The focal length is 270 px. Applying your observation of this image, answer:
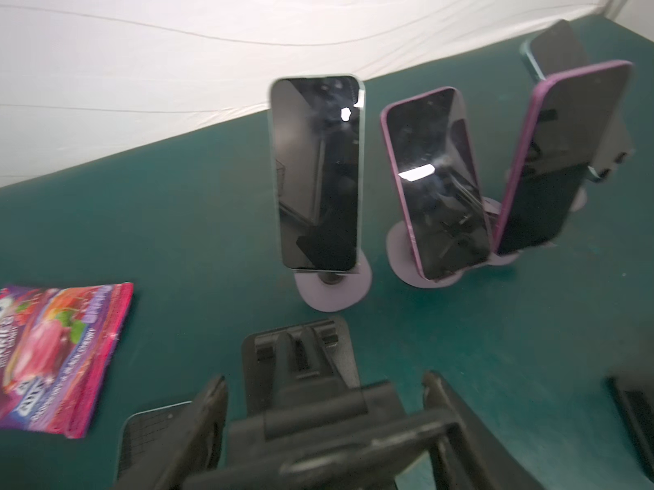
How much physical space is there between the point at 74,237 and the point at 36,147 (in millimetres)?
167

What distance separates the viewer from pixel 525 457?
229 millimetres

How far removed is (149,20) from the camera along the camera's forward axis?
327mm

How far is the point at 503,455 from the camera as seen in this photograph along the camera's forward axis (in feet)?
0.210

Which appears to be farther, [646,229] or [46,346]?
[646,229]

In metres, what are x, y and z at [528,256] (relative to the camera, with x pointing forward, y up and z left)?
(0.308, -0.012, -0.220)

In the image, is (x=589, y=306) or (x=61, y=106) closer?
(x=589, y=306)

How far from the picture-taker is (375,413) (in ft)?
0.250

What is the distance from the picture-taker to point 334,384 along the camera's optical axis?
3.53 inches

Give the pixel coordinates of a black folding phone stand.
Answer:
[298, 360]

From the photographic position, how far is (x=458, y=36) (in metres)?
0.495

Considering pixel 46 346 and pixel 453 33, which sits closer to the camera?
pixel 46 346

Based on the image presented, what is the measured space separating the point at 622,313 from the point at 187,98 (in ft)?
1.937

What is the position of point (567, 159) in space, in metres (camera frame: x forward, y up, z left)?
(0.218, 0.062, -0.188)

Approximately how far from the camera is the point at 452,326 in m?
0.278

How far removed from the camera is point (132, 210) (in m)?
0.371

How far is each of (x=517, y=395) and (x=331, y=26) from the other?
0.487 meters

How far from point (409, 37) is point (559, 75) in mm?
362
